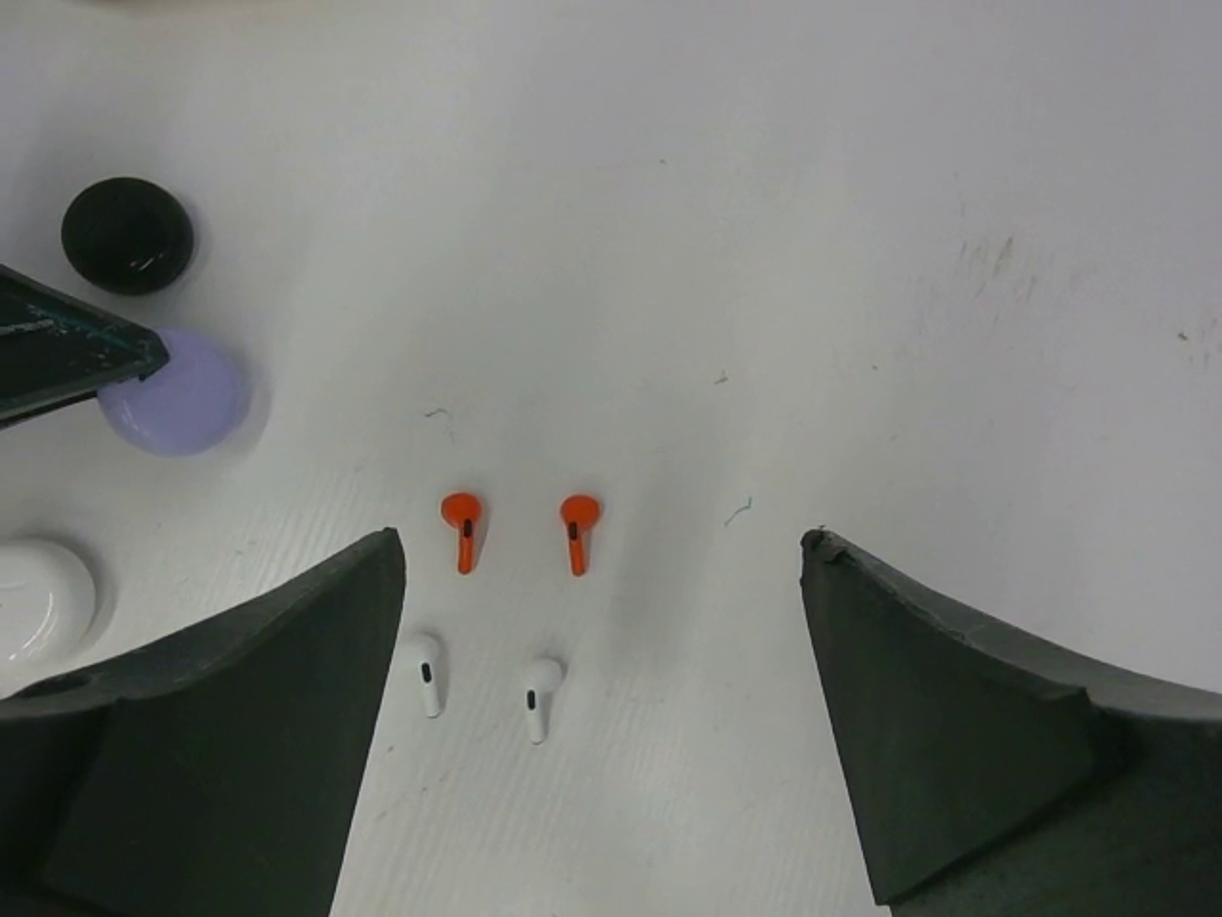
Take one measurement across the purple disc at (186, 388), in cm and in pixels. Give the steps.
True size ≈ 4.8 cm
Edges: (133, 444), (222, 352)
Apparent size = √((222 - 133)² + (444 - 352)²) = 128 px
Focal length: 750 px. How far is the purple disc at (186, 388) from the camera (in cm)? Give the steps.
Depth = focal length · true size / apparent size = 750 · 4.8 / 128 = 28.1 cm
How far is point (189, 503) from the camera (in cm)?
30.1
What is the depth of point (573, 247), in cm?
33.4
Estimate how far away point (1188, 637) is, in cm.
32.9
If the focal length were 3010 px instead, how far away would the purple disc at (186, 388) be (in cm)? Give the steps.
Depth = focal length · true size / apparent size = 3010 · 4.8 / 128 = 112.9 cm
